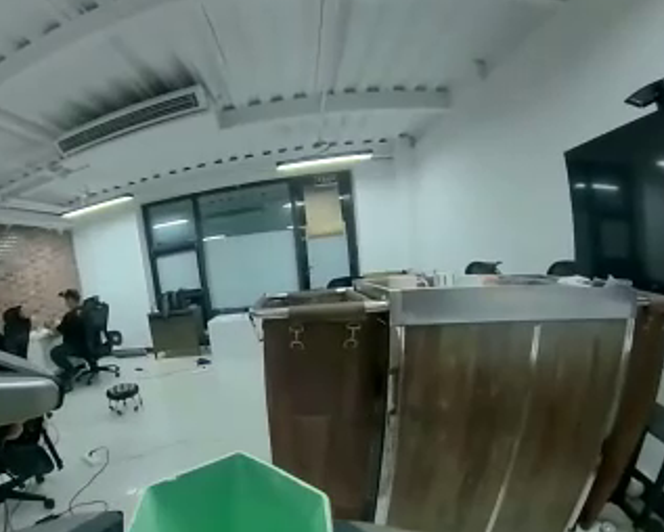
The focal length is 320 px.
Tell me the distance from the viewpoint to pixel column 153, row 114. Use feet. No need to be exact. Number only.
8
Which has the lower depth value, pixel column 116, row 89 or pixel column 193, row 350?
pixel column 116, row 89
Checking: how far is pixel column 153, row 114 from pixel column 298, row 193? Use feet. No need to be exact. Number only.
10
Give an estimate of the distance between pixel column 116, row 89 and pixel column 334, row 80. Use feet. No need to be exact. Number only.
6
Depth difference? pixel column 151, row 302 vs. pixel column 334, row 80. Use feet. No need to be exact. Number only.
5
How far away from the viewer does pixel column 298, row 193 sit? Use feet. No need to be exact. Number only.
17
